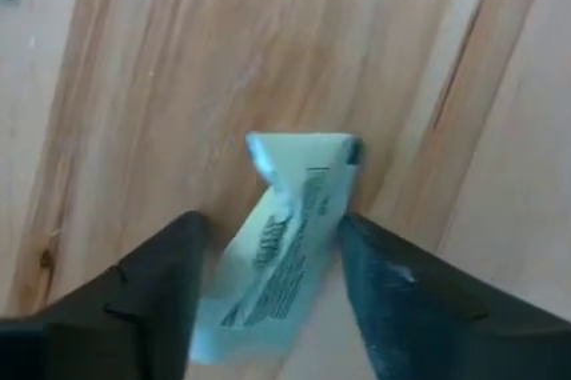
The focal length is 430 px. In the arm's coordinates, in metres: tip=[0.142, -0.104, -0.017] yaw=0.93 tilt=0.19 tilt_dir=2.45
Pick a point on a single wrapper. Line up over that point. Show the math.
Single wrapper: pixel (283, 238)
Going straight down, the gripper lands at: (277, 236)
Offset right in the image ≈ 0.000 m
Offset up in the image ≈ 0.005 m
Image right, in the arm's axes = (cos(yaw), sin(yaw)) = (cos(0.93), sin(0.93)) = (0.598, 0.802)
Image up, in the arm's axes = (-sin(yaw), cos(yaw)) = (-0.802, 0.598)
Move = offset right × image right + offset up × image up = 0.000 × (0.598, 0.802) + 0.005 × (-0.802, 0.598) = (-0.004, 0.003) m
New position = tip + move = (0.142, -0.104) + (-0.004, 0.003) = (0.138, -0.101) m
Length of the move = √((-0.004)² + 0.003²) = 0.005 m
Lined up to begin with (within 0.02 m)? 0.005 < 0.02, so yes
